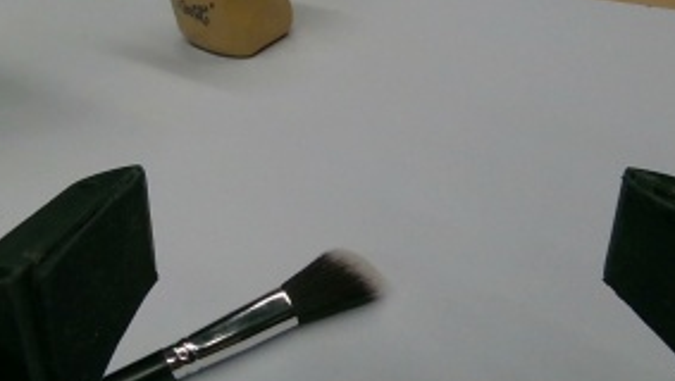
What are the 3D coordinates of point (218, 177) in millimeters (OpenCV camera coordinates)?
(-60, -7, 258)

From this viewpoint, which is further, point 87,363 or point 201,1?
point 201,1

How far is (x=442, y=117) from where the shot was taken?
0.28m

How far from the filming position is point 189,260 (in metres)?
0.22

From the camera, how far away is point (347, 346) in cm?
18.5

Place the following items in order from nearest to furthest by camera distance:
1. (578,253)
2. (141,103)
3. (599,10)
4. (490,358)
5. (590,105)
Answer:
(490,358) < (578,253) < (590,105) < (141,103) < (599,10)

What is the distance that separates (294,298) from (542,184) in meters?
0.13

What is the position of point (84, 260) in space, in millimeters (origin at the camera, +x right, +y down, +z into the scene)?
(-34, 10, 70)

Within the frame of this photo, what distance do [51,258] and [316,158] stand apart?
20.2 cm

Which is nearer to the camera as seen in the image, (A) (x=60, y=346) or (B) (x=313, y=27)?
(A) (x=60, y=346)

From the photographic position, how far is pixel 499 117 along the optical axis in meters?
0.28

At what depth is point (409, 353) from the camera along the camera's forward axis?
181 millimetres

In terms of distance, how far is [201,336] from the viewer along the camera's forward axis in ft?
0.59

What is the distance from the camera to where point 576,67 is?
308 millimetres

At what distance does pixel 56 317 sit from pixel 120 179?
0.96 inches

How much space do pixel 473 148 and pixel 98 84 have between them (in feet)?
0.80

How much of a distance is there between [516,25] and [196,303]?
284 mm

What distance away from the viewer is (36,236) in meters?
0.07

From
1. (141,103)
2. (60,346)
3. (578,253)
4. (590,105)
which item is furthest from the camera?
(141,103)

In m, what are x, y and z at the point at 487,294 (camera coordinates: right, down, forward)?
(0.056, 0.039, 0.196)

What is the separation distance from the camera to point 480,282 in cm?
20.1

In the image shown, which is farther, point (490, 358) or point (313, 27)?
point (313, 27)

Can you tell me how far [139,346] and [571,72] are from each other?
272 millimetres
